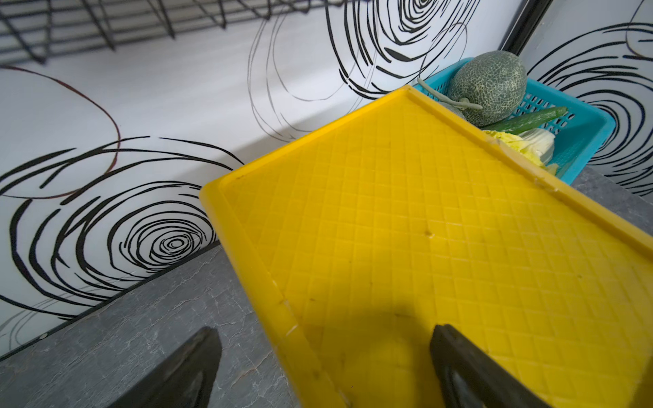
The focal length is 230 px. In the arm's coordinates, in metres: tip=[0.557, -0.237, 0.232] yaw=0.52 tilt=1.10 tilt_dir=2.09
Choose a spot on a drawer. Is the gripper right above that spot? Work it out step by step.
Drawer: pixel (424, 229)
Going straight down, the gripper lands at: (324, 335)
Offset right in the image ≈ 0.054 m
Offset up in the image ≈ 0.048 m
Image right, in the arm's axes = (cos(yaw), sin(yaw)) = (cos(0.52), sin(0.52)) = (0.868, 0.497)
Image up, in the arm's axes = (-sin(yaw), cos(yaw)) = (-0.497, 0.868)
Move = offset right × image right + offset up × image up = 0.054 × (0.868, 0.497) + 0.048 × (-0.497, 0.868) = (0.023, 0.069) m
New position = tip + move = (0.557, -0.237) + (0.023, 0.069) = (0.580, -0.168) m
Length of the move = √(0.023² + 0.069²) = 0.073 m
Lined up (within 0.02 m)? 0.073 ≥ 0.02, so no
